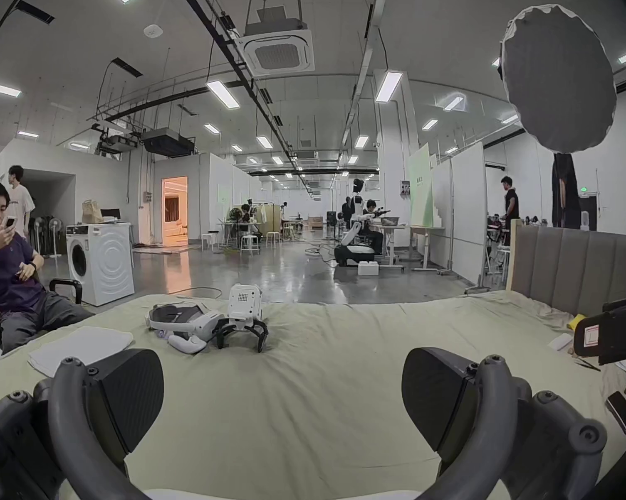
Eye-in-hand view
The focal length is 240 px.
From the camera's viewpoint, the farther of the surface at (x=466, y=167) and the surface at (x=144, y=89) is the surface at (x=144, y=89).
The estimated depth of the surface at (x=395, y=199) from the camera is 18.3 ft.
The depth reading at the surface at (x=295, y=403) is 1.4 ft.
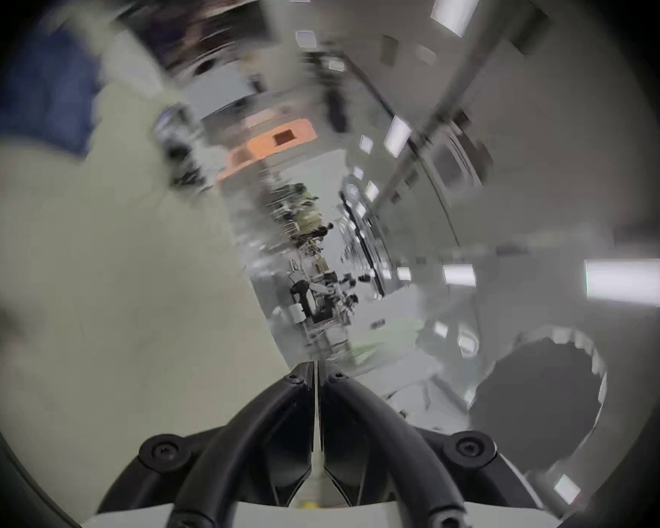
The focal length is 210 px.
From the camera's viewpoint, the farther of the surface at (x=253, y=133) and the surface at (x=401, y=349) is the surface at (x=253, y=133).
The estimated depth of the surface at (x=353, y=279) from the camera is 13.1 ft.
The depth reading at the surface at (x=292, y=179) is 21.9 ft.
